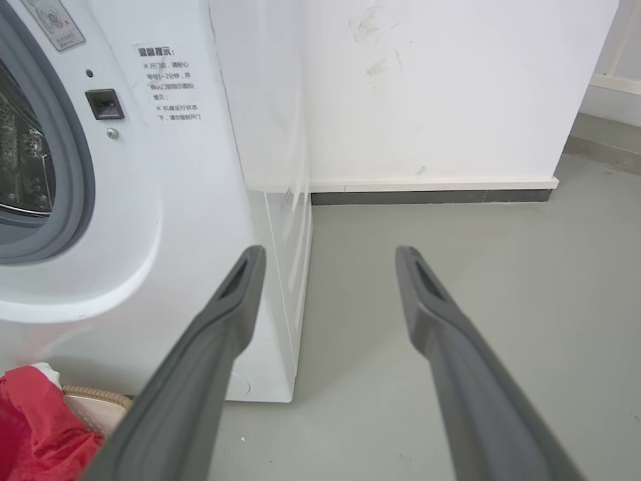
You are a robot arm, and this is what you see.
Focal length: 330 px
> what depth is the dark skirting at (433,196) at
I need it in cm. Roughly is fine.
I'd say 92cm.
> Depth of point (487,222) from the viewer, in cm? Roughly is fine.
87cm, roughly.
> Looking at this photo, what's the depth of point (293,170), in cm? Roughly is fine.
It's about 54cm away.
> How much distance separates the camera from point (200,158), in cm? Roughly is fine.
Point (200,158) sits about 25cm away.
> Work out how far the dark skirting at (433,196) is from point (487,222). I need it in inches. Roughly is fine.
That's roughly 6in.
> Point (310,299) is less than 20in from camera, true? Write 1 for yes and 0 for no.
0
